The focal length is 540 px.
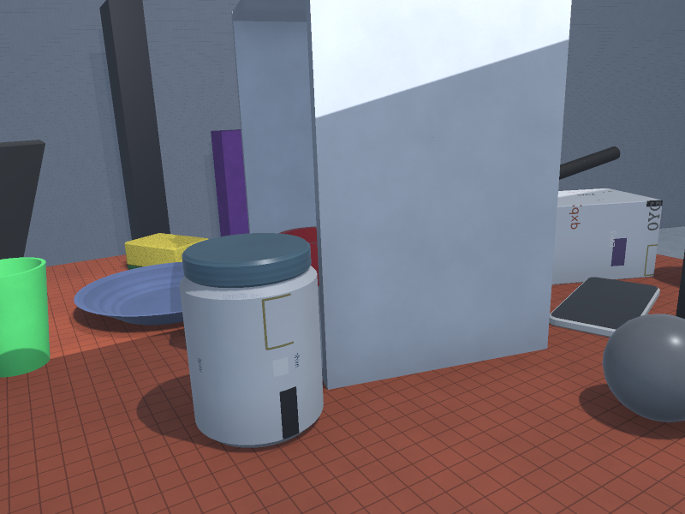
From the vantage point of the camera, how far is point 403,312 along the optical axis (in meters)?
0.40

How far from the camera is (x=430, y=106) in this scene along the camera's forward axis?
1.206 ft

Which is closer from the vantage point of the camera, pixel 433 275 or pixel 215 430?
pixel 215 430

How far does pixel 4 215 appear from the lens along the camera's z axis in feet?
1.76

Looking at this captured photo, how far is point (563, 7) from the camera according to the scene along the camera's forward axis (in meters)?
0.38

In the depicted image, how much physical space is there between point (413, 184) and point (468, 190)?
0.04 meters

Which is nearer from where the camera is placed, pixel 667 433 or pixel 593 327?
pixel 667 433

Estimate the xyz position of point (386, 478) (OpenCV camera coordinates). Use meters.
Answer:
(0.024, 0.122, 0.299)

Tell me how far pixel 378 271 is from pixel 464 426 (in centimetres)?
11.8

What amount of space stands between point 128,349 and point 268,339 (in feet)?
0.74

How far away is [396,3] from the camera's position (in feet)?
1.13

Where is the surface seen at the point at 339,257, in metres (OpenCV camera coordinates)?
(-0.002, 0.000, 0.374)

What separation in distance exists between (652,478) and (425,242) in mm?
196

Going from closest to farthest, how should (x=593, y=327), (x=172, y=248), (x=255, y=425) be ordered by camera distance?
(x=255, y=425), (x=593, y=327), (x=172, y=248)

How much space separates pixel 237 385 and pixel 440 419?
135 mm

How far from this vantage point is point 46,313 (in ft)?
1.48

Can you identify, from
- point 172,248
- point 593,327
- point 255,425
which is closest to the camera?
point 255,425

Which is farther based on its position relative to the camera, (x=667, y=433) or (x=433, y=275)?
(x=433, y=275)

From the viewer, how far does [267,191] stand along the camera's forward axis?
2.359 ft

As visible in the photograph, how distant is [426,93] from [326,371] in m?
0.21

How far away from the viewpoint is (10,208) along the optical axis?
0.54m

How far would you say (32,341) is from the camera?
0.44m

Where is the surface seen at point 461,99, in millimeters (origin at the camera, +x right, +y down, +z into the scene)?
(82, -108, 373)
